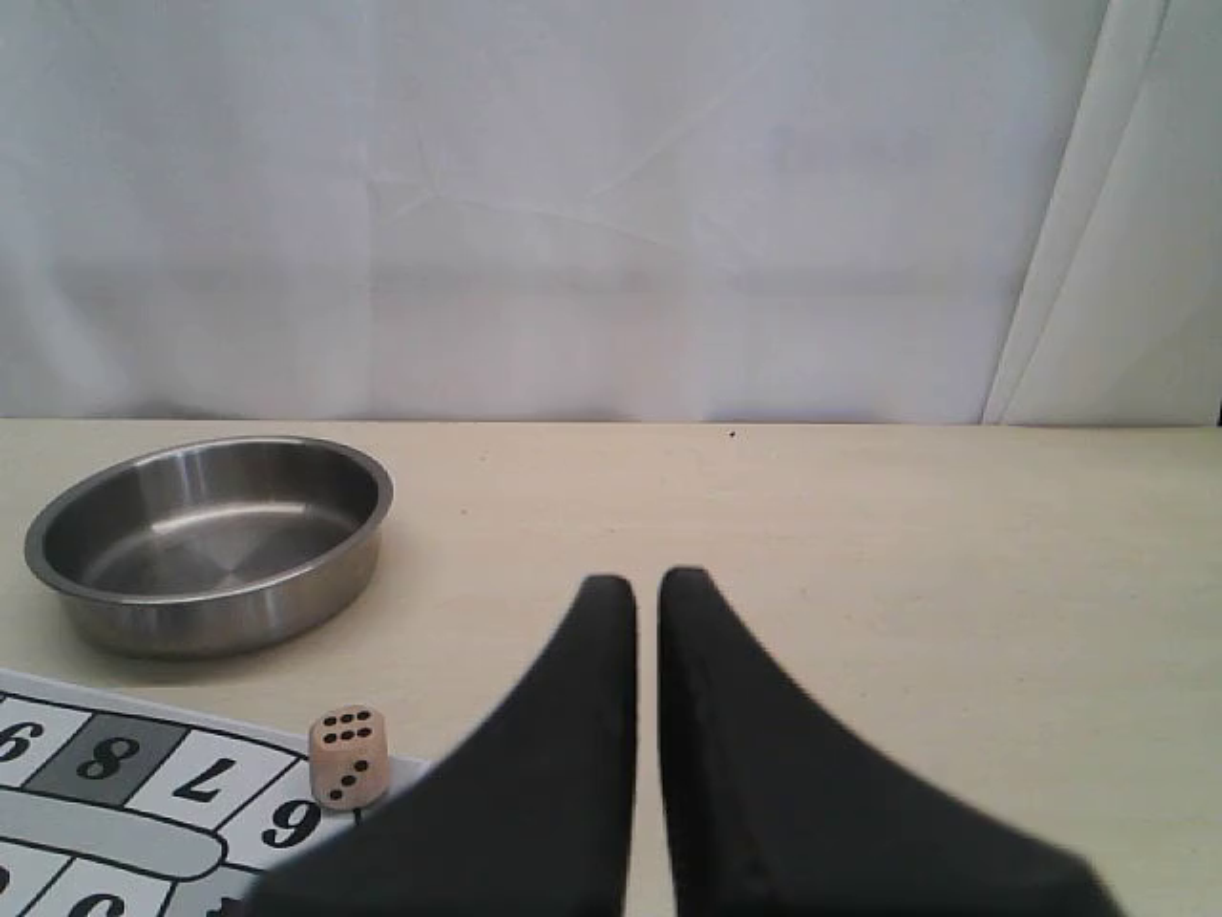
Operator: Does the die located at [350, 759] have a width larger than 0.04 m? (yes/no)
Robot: no
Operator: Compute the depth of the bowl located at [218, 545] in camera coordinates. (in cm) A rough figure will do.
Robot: Somewhere near 55 cm.
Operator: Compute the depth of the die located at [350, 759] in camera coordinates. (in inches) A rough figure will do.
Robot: It's roughly 15 in from the lens.
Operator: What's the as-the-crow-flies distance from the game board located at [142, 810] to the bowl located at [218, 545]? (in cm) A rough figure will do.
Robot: Best guess: 20 cm.
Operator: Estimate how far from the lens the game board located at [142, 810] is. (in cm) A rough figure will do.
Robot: It's roughly 38 cm from the lens.
